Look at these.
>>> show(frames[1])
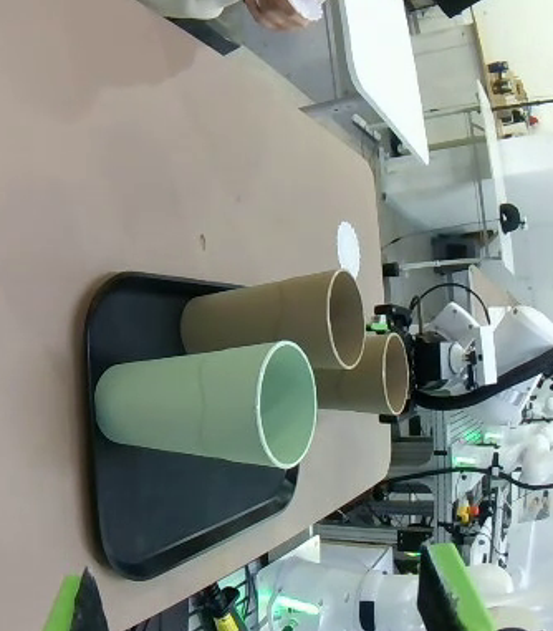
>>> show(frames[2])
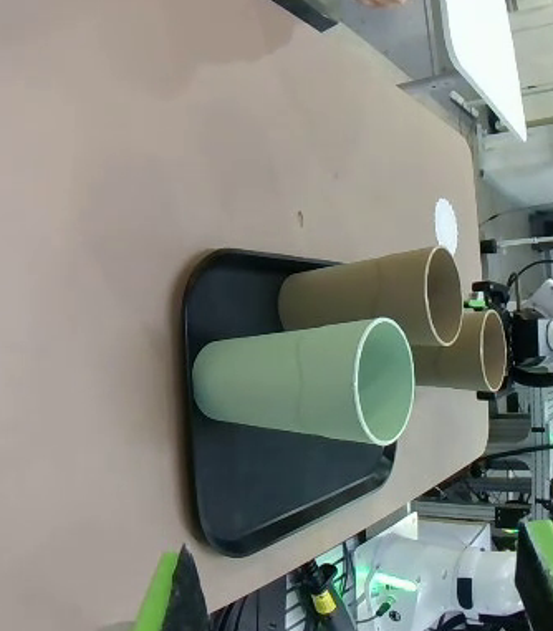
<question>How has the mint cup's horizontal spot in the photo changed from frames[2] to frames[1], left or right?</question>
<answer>left</answer>
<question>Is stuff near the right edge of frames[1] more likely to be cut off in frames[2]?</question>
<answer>yes</answer>
